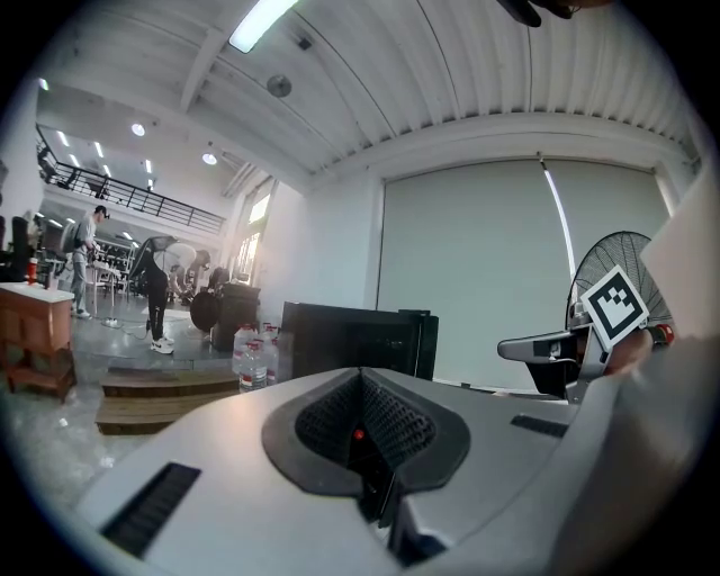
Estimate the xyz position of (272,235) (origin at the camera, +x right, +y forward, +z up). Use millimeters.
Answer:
(-1676, 3066, 974)

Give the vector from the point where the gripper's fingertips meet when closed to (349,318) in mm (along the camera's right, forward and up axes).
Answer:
(-32, 327, -34)

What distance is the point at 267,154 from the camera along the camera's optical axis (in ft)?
5.985

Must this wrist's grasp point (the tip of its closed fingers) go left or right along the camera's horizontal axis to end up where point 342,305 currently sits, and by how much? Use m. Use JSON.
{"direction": "left", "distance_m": 0.181}

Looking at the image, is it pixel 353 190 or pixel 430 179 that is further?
pixel 353 190

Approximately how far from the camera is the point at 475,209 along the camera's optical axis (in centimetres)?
142.1

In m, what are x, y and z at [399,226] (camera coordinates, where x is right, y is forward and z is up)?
(0.473, 1.863, 0.672)

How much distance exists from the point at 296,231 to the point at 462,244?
2357 millimetres

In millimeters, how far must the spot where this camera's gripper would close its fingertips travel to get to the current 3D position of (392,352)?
507

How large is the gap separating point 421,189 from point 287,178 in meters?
1.925

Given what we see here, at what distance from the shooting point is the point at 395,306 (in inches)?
69.09

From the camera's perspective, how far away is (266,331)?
186.4cm

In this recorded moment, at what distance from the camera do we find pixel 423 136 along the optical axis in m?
1.493

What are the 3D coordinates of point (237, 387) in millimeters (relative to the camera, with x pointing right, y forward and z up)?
(-1262, 1408, -1074)

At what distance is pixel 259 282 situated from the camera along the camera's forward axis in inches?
121.44

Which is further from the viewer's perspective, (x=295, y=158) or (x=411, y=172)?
(x=295, y=158)

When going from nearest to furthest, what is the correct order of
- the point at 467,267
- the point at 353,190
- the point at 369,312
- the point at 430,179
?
1. the point at 369,312
2. the point at 467,267
3. the point at 430,179
4. the point at 353,190

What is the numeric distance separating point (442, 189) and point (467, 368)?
6.028 ft

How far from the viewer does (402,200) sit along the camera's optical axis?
6.205 feet

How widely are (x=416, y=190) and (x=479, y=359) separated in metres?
1.892

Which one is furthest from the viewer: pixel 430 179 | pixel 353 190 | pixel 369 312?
pixel 353 190

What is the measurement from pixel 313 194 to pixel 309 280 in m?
1.470

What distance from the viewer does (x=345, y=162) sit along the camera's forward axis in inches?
82.21

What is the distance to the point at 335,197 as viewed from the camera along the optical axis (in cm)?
221.0

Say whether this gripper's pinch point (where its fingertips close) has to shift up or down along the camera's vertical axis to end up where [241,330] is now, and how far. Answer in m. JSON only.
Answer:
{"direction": "down", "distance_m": 0.442}

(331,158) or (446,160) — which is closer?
(446,160)

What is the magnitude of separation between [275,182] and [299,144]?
9.291 feet
